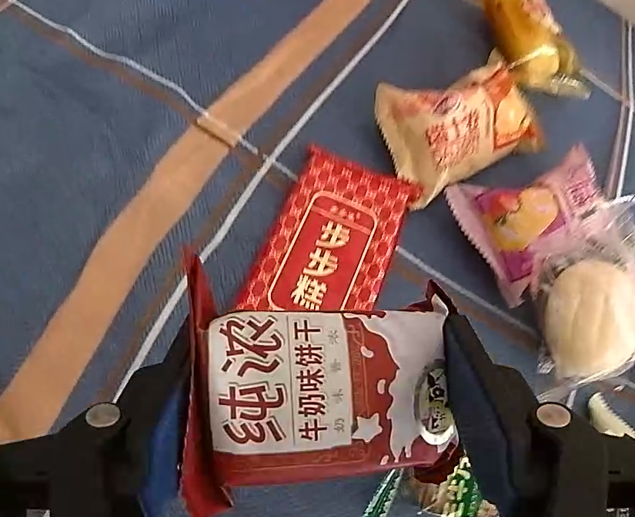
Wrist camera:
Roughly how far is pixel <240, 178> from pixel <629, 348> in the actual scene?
20.8 centimeters.
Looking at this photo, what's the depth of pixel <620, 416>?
21.9 centimeters.
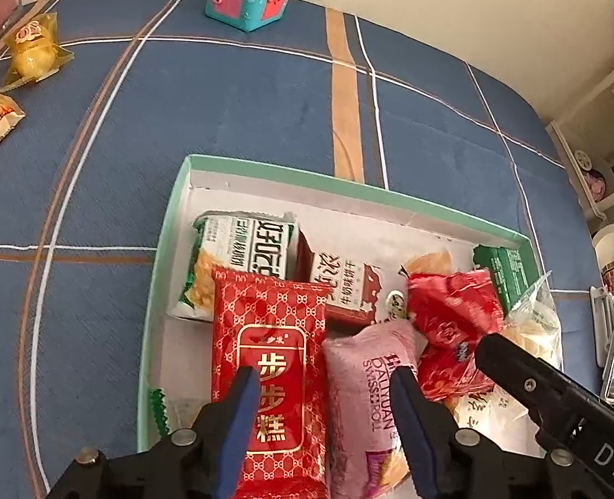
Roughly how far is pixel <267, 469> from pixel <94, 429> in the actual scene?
10.0 centimeters.
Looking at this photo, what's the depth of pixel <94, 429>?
13.5 centimeters.
